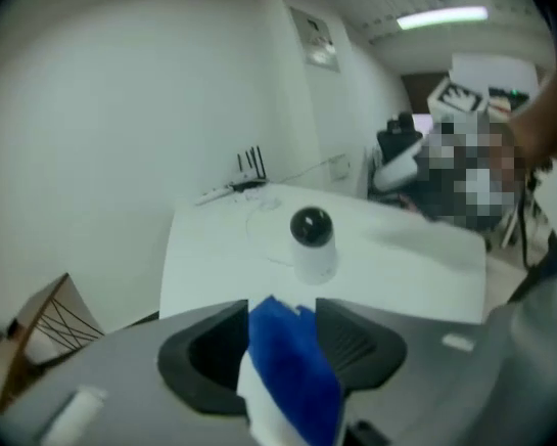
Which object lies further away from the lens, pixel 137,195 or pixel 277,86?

pixel 277,86

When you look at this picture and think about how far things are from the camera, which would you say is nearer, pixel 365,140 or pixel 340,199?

pixel 340,199

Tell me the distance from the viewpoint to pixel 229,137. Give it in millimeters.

roughly 921 millimeters

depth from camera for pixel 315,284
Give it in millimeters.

roughly 224 millimeters

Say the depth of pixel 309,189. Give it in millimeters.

roughly 646 millimeters

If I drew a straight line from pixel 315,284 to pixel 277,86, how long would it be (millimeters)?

roughly 1382 millimeters

